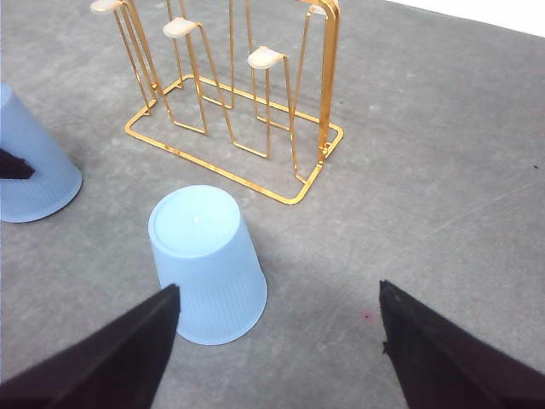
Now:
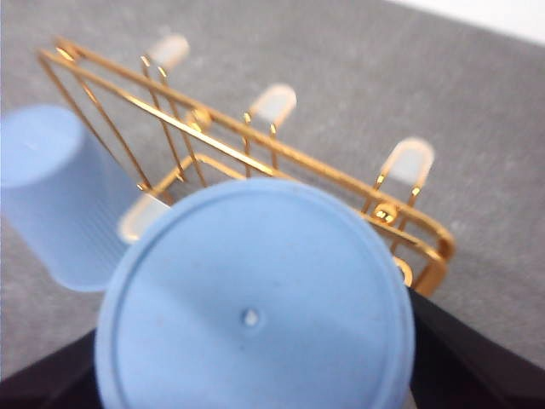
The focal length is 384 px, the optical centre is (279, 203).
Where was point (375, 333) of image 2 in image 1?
moved
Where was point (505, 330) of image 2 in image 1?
[403, 156]
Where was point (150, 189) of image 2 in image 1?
[157, 93]
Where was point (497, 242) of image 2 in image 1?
[400, 114]
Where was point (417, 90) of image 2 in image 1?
[348, 38]
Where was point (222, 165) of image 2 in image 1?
[209, 80]
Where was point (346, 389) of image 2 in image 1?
out of view
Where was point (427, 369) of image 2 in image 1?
on the gripper
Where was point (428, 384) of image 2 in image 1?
on the gripper
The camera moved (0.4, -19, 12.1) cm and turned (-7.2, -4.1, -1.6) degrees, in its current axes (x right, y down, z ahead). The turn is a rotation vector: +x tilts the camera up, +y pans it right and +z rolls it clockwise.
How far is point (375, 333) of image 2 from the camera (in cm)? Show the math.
In image 1: it moved, so can't triangulate
Estimated depth ~ 7.3 cm
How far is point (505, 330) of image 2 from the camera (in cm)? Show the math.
In image 1: (403, 156)
Lens distortion: small
Corrected for the turn = (403, 156) rotated by (7.2, 4.1, 1.6) degrees = (440, 108)
Disparity in y = 108 - 330 = -222 px
Pixels from centre = 108 - 203 = -95 px
Depth = (focal length * move down - pixels from centre * move ahead) / disparity = (384 * (-19) - (-95) * 12.1) / (-222) = (-7296 - (-1149.5)) / (-222) = -6146.5 / (-222) = 27.7 cm
